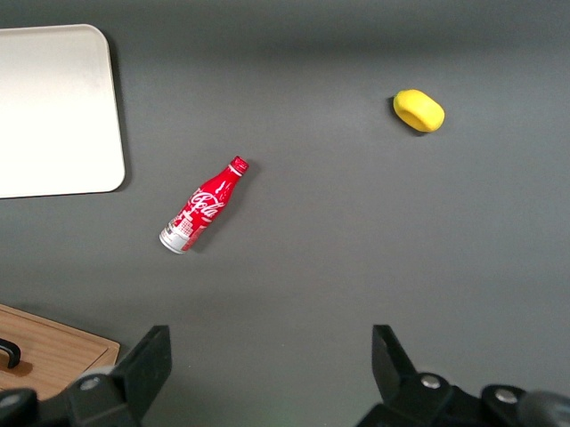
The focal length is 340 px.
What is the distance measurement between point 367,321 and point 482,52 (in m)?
0.499

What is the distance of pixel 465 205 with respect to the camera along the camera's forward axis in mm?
595

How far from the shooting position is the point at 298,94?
57.0 cm

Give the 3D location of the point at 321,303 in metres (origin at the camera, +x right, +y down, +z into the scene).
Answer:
(0.058, 0.161, 0.616)

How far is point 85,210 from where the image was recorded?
59.2cm

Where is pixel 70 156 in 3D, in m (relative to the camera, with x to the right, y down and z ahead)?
(-0.371, -0.099, 0.579)

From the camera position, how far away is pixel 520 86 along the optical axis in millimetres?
570

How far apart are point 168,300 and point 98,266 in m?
0.137

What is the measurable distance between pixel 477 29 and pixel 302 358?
0.640m

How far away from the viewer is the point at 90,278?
60.7 cm

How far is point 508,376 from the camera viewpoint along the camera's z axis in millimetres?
639

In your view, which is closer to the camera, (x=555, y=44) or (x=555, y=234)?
(x=555, y=44)

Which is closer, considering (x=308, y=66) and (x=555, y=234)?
(x=308, y=66)

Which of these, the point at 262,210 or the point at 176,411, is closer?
the point at 262,210

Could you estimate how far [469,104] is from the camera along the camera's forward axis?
57.3cm

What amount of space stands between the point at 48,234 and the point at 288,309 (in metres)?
0.442

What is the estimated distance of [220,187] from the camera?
54.8cm

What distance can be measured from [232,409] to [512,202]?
0.633m

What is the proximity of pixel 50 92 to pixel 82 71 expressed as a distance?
0.212 feet

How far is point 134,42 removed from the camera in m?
0.558

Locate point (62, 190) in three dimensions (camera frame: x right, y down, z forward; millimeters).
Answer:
(-390, -40, 587)
